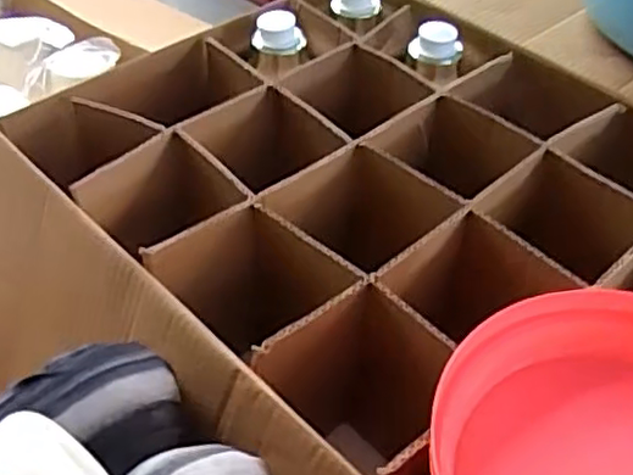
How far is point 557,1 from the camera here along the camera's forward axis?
3.009 feet

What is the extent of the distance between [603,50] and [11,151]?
0.576m

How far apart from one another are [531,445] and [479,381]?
4.6cm

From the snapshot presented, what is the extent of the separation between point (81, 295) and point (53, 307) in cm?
3.9

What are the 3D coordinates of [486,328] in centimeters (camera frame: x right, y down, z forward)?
(10.0, 5.4, 46.5)

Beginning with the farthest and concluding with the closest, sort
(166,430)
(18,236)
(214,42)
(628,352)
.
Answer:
1. (214,42)
2. (18,236)
3. (628,352)
4. (166,430)

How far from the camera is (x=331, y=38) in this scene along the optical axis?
822 mm

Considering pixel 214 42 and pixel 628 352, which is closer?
pixel 628 352

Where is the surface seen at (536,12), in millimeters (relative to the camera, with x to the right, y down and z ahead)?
(257, -265, 915)

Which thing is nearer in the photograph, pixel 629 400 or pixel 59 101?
pixel 629 400

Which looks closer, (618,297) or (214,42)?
(618,297)

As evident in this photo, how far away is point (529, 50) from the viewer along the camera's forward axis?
2.609 feet

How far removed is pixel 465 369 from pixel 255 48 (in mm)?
449

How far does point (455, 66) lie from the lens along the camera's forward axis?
0.777 metres

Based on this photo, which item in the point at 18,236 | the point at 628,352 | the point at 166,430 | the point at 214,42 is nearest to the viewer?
the point at 166,430

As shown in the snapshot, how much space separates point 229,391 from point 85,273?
162 mm

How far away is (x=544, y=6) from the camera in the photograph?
3.000 feet

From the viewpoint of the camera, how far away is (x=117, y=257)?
55.5cm

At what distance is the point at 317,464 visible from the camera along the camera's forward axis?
455 millimetres

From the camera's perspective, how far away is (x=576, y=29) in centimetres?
80.0

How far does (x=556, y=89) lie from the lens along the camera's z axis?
74.6 cm

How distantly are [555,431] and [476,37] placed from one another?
45.2 centimetres

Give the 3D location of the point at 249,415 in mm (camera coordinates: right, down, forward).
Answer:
(-43, 113, 490)
